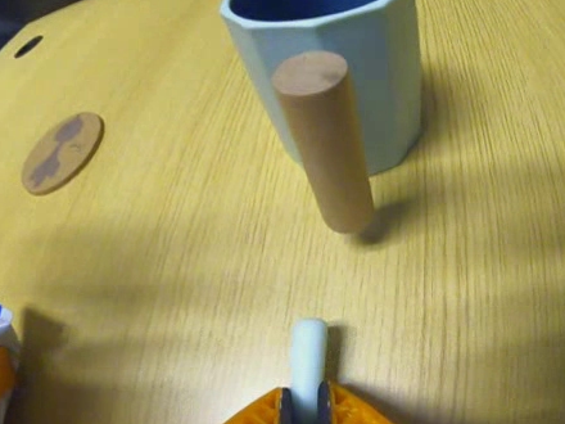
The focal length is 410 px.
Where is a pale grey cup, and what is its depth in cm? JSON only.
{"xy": [329, 3], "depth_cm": 18.0}
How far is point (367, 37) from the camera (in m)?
0.128
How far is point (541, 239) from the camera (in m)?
0.164
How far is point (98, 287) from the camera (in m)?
0.211
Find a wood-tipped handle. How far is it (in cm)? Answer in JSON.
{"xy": [311, 76], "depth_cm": 10.5}
